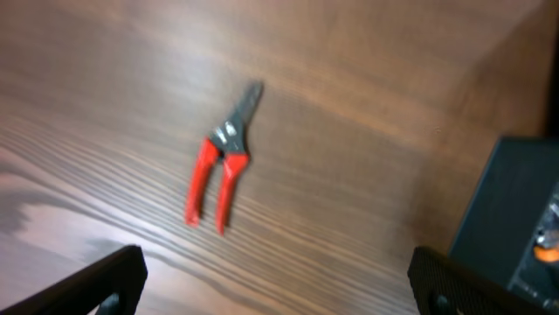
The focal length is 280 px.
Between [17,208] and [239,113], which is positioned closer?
[239,113]

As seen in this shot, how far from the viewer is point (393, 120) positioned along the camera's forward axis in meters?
0.306

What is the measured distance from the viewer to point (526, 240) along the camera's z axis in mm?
239

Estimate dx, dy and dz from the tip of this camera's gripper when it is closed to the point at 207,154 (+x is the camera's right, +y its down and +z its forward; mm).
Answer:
(-75, -38, 203)

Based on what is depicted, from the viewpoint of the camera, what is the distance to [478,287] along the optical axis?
6.5cm

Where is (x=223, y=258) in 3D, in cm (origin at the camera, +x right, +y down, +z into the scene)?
(-6.5, 11.6, 32.7)

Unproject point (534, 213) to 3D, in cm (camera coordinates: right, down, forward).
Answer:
(21.8, 4.8, 24.0)

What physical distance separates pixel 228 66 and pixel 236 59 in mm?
11

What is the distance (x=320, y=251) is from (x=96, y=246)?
26.0cm

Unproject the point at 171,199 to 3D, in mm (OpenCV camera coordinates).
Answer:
(-122, 46, 320)

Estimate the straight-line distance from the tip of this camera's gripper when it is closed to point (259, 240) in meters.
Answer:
0.237

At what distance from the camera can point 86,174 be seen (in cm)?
31.9

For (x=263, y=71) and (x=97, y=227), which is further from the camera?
(x=97, y=227)

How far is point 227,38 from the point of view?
29.8cm

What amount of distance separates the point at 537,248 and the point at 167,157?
41.6 centimetres

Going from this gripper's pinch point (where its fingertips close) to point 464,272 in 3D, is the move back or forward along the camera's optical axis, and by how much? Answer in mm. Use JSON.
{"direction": "back", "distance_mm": 23}

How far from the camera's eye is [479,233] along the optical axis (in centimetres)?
28.8

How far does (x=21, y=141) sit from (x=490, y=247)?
50.7 centimetres

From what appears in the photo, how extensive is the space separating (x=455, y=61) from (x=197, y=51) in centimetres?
27.4

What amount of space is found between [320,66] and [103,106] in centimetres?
24.1

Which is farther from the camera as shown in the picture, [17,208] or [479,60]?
[17,208]

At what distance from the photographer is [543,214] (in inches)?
9.18

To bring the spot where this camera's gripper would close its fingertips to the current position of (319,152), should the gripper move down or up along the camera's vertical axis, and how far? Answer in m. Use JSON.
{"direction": "up", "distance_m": 0.040}

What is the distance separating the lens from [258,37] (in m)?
0.298

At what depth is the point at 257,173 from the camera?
1.031 feet
